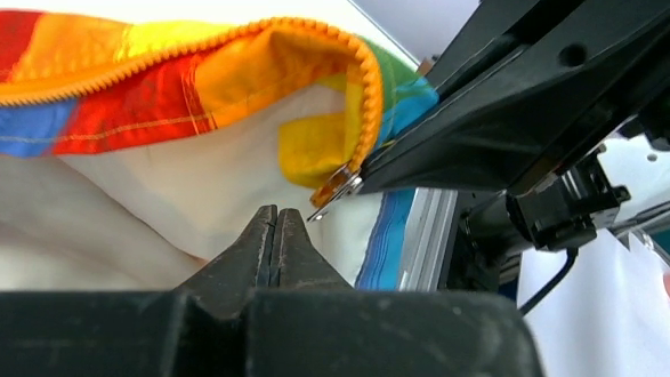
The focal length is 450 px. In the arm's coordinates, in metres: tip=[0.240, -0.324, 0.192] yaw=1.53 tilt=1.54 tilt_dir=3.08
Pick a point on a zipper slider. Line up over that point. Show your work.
Zipper slider: at (344, 183)
Spot straight below the gripper: (136, 345)
Offset right in the image ≈ 0.017 m
Offset up in the image ≈ 0.011 m
Image right, in the arm's axes = (cos(yaw), sin(yaw)) = (cos(1.53), sin(1.53)) = (0.041, 0.999)
Image up, in the arm's axes = (-sin(yaw), cos(yaw)) = (-0.999, 0.041)
Move = offset right × image right + offset up × image up = 0.017 × (0.041, 0.999) + 0.011 × (-0.999, 0.041) = (-0.010, 0.017) m
New position = tip + move = (0.240, -0.324) + (-0.010, 0.017) = (0.230, -0.307) m
Distance to move = √((-0.010)² + 0.017²) = 0.01972 m
Lined up to begin with (within 0.02 m)? 0.01972 < 0.02, so yes
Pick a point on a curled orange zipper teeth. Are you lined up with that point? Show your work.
Curled orange zipper teeth: at (37, 91)
Spot straight below the gripper: (136, 345)
Offset right in the image ≈ -0.085 m
Offset up in the image ≈ 0.046 m
Image right, in the arm's axes = (cos(yaw), sin(yaw)) = (cos(1.53), sin(1.53)) = (0.041, 0.999)
Image up, in the arm's axes = (-sin(yaw), cos(yaw)) = (-0.999, 0.041)
Move = offset right × image right + offset up × image up = -0.085 × (0.041, 0.999) + 0.046 × (-0.999, 0.041) = (-0.049, -0.083) m
New position = tip + move = (0.240, -0.324) + (-0.049, -0.083) = (0.191, -0.407) m
Distance to move = √((-0.049)² + (-0.083)²) = 0.096 m
Lined up (within 0.02 m)? 0.096 ≥ 0.02, so no
